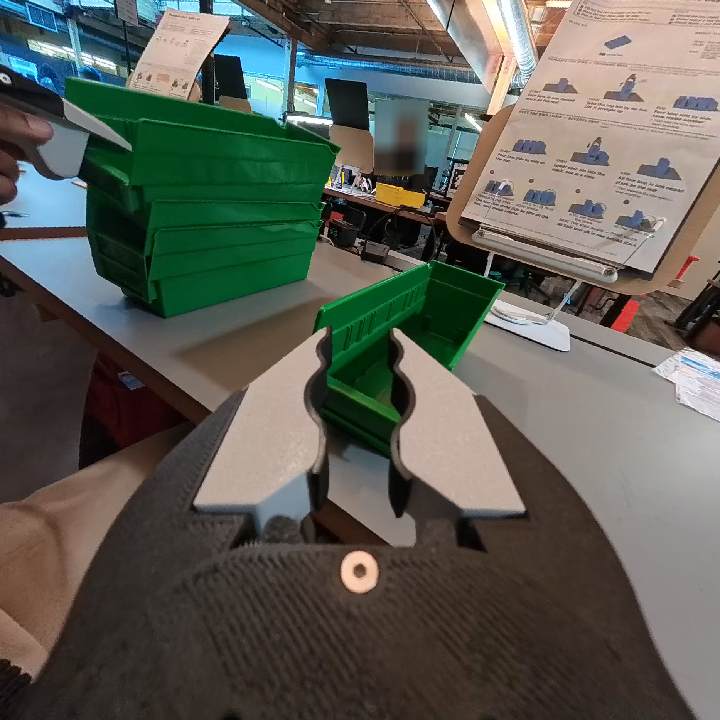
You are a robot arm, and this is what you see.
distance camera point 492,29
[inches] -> 174.9 in
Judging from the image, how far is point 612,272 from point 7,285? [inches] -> 36.7 in
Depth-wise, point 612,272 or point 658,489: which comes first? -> point 658,489
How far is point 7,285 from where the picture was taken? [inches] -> 19.9 in
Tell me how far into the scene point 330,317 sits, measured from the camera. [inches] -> 9.4 in
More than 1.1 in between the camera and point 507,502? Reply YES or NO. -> YES
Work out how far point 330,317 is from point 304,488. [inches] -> 7.1 in
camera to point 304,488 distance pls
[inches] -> 2.7 in
